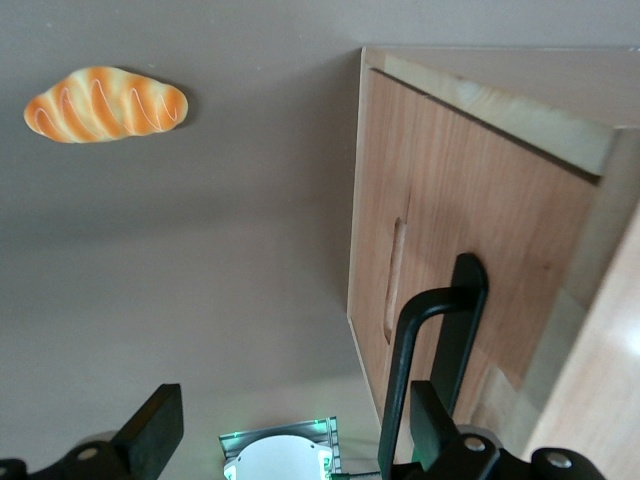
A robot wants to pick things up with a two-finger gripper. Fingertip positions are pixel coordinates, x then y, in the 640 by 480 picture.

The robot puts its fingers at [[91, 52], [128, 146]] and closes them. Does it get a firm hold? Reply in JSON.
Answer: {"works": true}

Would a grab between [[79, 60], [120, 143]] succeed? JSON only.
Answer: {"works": true}

